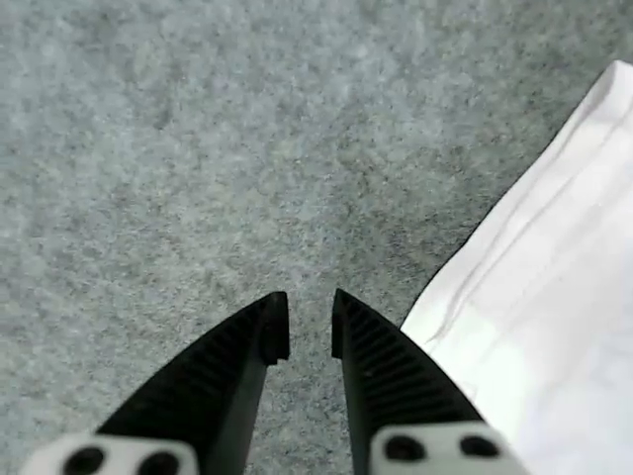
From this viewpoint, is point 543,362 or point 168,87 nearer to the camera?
point 168,87

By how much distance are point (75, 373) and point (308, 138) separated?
12.4 cm

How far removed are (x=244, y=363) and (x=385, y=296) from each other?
0.231 feet

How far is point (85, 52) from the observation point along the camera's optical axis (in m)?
0.128

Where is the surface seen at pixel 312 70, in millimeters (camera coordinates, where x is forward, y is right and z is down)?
(128, 2, -46)

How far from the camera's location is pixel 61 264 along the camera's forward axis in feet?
0.502

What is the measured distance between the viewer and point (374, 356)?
0.100 meters

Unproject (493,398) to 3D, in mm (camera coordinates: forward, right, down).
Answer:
(171, 71, 63)

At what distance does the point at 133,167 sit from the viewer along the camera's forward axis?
0.140 meters

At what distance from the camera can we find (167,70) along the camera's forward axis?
129 millimetres

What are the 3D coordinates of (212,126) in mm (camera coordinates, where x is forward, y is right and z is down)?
(134, -28, -32)

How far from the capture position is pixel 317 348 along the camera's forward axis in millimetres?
164

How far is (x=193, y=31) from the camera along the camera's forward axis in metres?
0.125

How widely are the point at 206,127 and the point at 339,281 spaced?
66 mm

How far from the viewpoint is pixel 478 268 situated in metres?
0.152

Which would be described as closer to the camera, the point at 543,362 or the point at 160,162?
the point at 160,162

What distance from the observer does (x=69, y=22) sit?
0.125m

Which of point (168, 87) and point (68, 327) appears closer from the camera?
point (168, 87)

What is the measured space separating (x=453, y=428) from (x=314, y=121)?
90 millimetres

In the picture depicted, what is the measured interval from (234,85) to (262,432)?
131 millimetres

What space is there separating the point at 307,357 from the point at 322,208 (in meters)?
0.058
